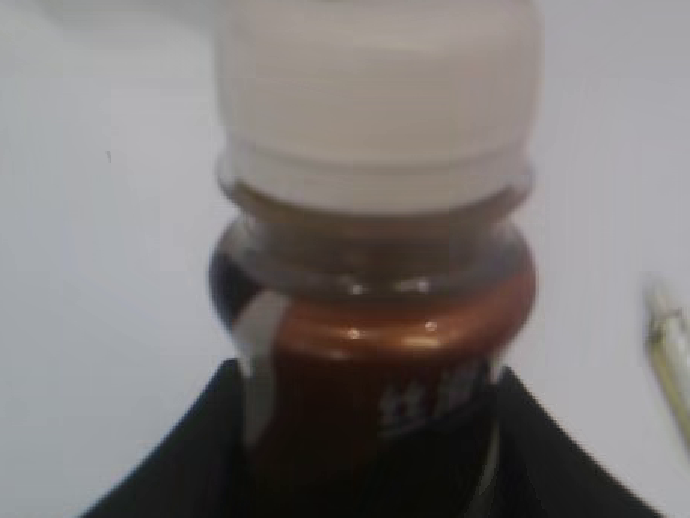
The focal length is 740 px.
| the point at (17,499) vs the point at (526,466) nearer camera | the point at (526,466) |
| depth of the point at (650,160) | 269 millimetres |
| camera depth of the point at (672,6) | 278 millimetres |
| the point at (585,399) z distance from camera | 255 millimetres |
